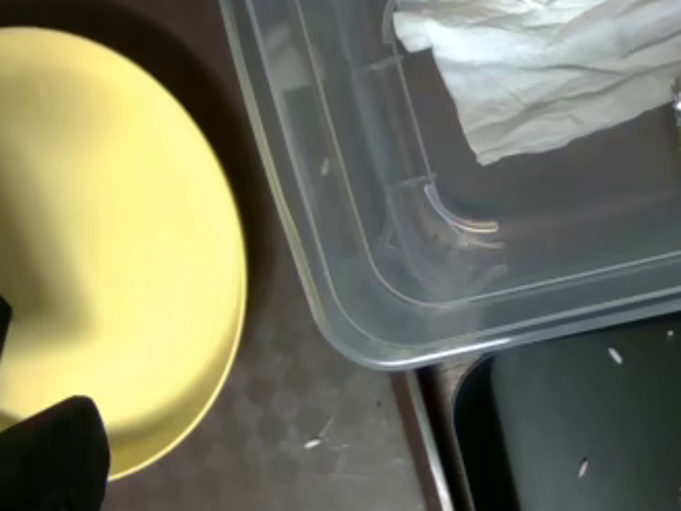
[INFO] fingertips to the black tray at pixel (x=555, y=406) along approach axis (millimetres): 136
[INFO] the black tray at pixel (x=555, y=406) lateral side: right
